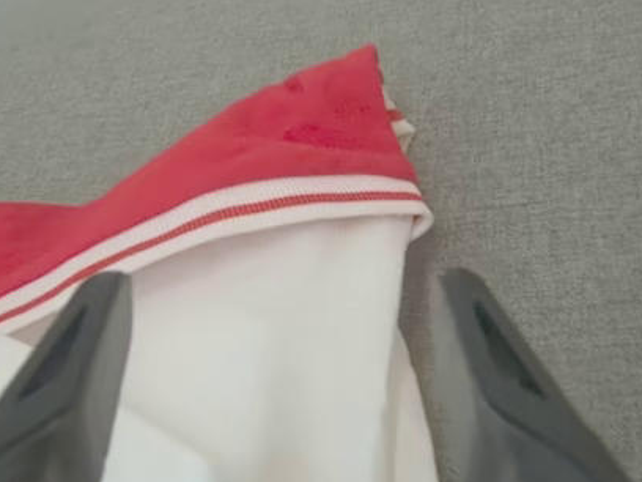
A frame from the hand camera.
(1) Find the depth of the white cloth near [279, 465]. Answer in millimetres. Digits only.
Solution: 138
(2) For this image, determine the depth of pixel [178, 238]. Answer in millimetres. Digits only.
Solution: 164
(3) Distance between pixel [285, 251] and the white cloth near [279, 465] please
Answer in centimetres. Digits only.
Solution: 5.1
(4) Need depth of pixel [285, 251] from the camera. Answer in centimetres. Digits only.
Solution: 17.1
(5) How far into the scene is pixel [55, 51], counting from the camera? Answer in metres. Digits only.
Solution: 0.335
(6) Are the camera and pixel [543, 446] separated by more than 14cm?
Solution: Nope
